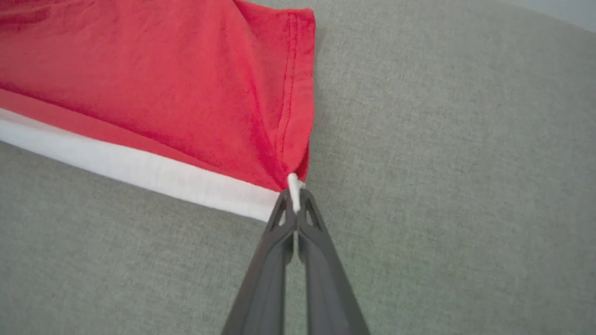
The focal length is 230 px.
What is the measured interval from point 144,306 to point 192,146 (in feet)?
0.313

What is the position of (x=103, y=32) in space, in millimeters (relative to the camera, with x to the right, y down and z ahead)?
(-147, -115, 165)

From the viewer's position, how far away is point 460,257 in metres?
0.127

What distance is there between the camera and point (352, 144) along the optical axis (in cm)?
14.6

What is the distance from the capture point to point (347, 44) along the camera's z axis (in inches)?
6.81

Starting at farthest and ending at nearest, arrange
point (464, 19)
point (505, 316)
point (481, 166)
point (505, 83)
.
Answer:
point (464, 19) → point (505, 83) → point (481, 166) → point (505, 316)

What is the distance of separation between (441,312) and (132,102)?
0.227 m

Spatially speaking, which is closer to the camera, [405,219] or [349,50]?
[405,219]

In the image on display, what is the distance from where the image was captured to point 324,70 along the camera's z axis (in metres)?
0.164

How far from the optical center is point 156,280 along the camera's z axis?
4.93 inches

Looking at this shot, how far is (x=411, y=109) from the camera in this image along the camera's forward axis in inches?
6.10

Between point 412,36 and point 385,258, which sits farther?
point 412,36

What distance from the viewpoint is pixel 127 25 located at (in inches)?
6.54

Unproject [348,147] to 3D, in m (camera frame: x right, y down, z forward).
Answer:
(0.033, -0.024, 0.146)

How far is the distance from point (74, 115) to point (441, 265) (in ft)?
0.808

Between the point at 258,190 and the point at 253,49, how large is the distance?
0.099m

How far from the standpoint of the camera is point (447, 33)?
0.180m

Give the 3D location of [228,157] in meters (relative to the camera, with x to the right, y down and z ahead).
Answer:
(-0.042, -0.016, 0.139)

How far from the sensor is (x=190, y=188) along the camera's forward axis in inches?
5.39

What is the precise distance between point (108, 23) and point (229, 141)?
0.143 metres

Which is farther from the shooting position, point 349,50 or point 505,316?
point 349,50

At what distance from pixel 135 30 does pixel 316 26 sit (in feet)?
0.452

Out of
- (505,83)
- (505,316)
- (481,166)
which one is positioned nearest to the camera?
(505,316)
